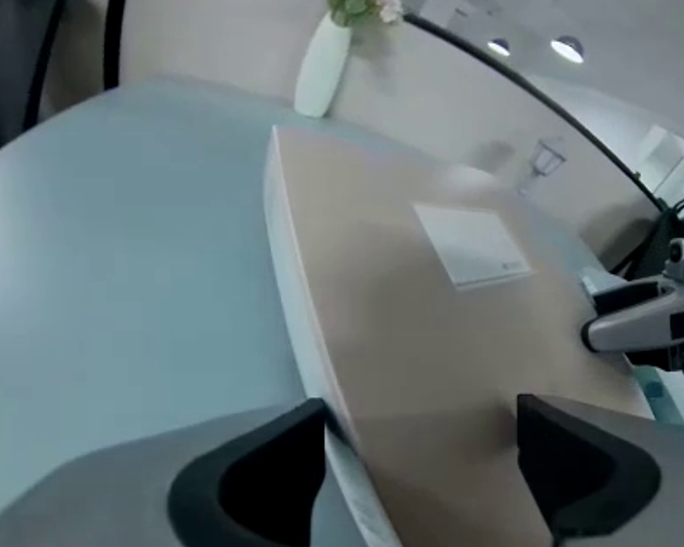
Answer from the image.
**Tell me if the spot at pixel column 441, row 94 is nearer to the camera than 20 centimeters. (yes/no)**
No

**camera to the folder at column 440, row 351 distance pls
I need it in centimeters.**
8.8 centimeters

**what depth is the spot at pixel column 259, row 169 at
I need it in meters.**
0.312 meters

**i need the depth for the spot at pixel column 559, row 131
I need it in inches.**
17.3 inches

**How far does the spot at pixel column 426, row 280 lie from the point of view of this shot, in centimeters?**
10.1 centimeters

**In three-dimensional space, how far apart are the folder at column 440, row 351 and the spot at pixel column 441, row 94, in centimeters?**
57.5 centimeters

